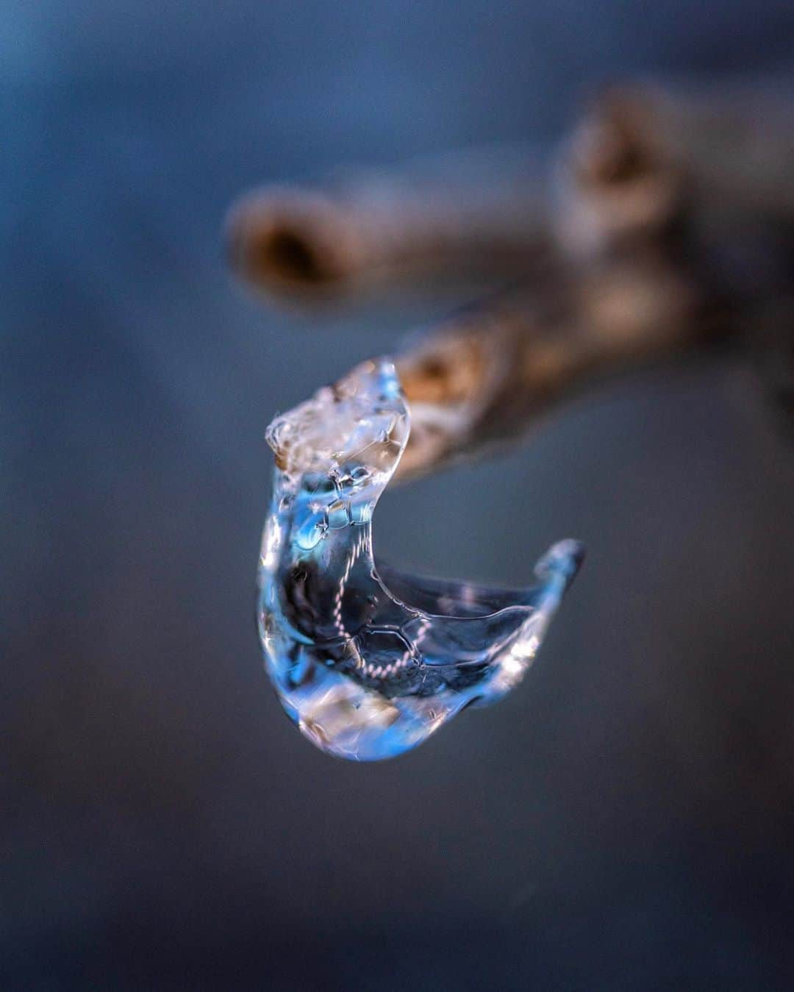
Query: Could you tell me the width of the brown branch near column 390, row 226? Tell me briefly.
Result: The brown branch near column 390, row 226 is roughly 0.6 cm across.
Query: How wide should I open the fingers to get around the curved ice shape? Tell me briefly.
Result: The curved ice shape is approximately 1.2 cm in width.
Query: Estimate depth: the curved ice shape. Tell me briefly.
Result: Along the camera's viewing axis, the curved ice shape is 5.2 cm out.
